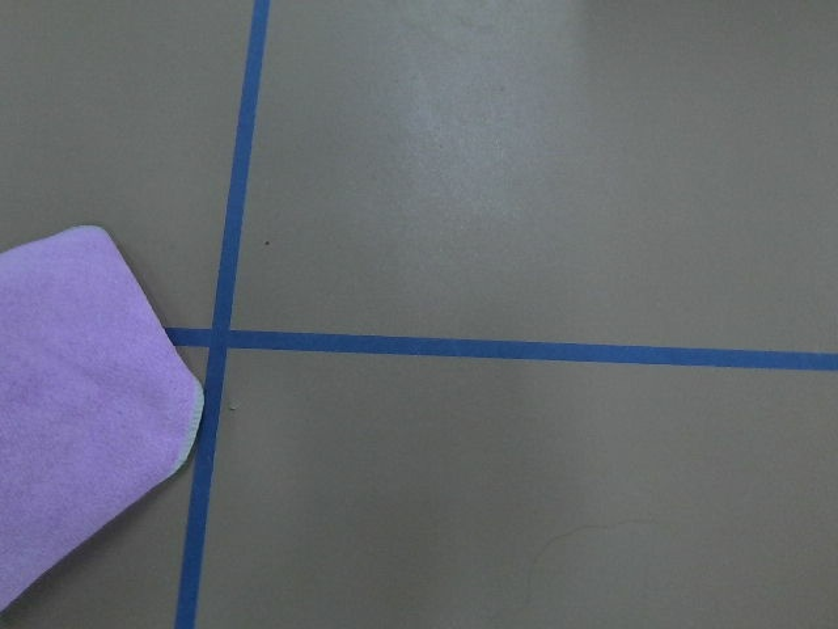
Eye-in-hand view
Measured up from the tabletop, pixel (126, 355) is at 1.1 inches.
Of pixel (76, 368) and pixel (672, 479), pixel (672, 479) is lower.
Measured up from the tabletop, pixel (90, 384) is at 1.4 inches.
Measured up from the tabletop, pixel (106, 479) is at 1.2 inches.
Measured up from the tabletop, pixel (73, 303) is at 1.5 inches.
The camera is 13.2 inches above the tabletop.
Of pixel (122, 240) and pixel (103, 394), pixel (103, 394) is higher.
